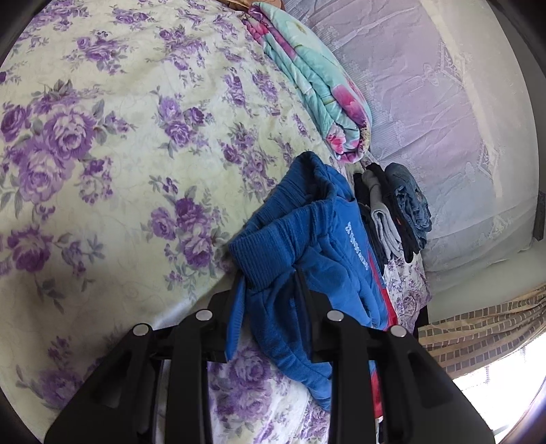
Operator: Between the point at (263, 122) and the point at (373, 80), how far is it? Measure in centimeters.
Robot: 68.3
Operator: Is the point at (170, 218) farther from the camera than the point at (263, 122), or is it the other way around?
Robot: point at (263, 122)
Operator: Let me know the depth of the point at (443, 170). Measure in centimeters.
Robot: 64.9
Operator: Work out how far the point at (383, 173) is from the point at (421, 82). Measure in centimeters.
Robot: 47.4
